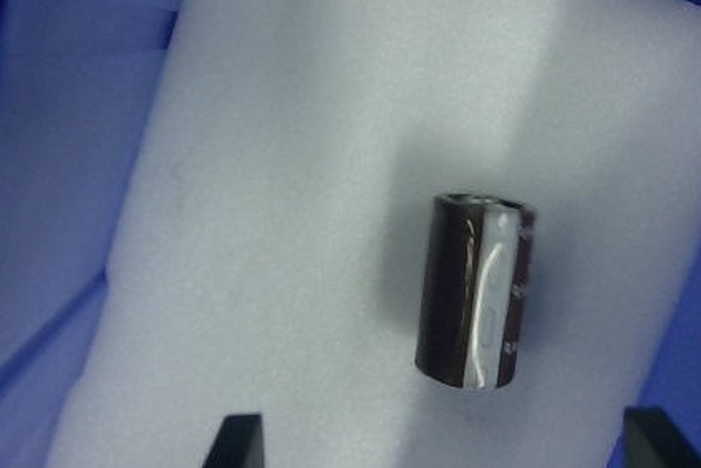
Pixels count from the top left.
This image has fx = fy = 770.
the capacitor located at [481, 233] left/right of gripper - right
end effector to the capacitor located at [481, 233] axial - 3.1 in
